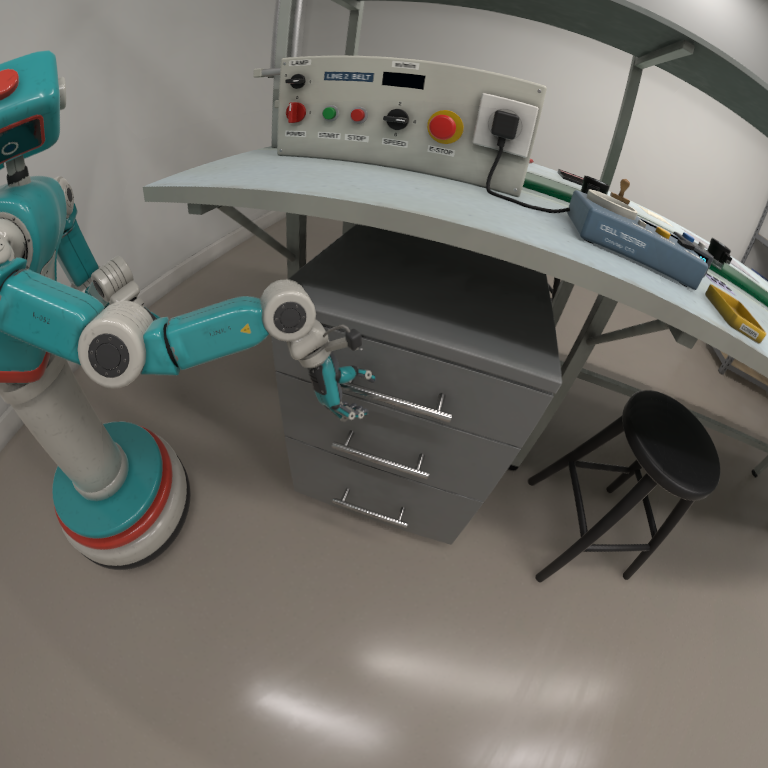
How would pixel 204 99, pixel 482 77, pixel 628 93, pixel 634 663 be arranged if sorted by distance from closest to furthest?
pixel 482 77 → pixel 628 93 → pixel 634 663 → pixel 204 99

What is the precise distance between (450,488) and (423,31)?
238.2 cm

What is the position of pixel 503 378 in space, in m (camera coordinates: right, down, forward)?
(0.157, -0.007, 0.456)

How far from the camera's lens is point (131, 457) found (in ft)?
2.369

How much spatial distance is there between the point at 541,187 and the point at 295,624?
1.089m

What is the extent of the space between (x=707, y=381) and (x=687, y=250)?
6.612ft

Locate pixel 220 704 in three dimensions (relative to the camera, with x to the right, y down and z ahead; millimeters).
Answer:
(-349, 684, 496)

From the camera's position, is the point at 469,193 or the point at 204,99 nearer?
the point at 469,193

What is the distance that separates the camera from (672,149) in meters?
1.339

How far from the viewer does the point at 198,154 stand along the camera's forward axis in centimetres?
135.7

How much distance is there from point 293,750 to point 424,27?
3.015 meters

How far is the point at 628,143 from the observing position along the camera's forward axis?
145.0 cm

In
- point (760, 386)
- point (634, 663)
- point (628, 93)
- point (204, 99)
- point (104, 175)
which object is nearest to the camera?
point (628, 93)

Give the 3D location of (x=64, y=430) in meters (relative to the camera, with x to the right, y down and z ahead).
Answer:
(-0.600, 0.087, 0.487)

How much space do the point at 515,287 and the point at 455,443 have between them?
0.968ft

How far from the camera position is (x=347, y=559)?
31.55 inches

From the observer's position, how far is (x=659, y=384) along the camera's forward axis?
147.2 cm

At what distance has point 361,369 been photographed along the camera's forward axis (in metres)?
0.472

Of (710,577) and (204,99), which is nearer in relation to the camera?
(710,577)

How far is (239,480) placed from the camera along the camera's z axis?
2.999 ft

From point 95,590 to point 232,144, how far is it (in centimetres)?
206.0

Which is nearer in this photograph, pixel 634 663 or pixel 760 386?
pixel 634 663

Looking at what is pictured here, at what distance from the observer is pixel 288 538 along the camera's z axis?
2.688 ft
